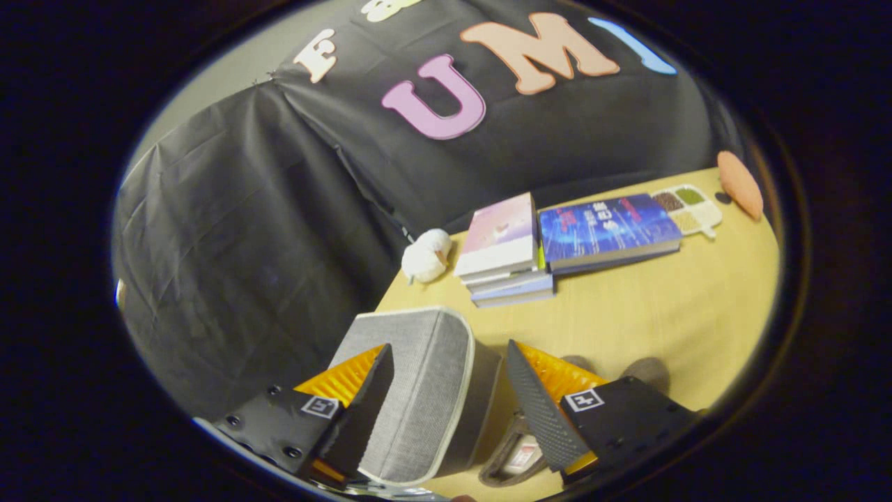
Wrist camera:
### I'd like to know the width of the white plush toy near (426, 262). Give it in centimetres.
16.0 cm

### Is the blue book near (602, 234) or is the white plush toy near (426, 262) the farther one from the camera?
the white plush toy

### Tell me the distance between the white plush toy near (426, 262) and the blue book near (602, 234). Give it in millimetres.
445 mm

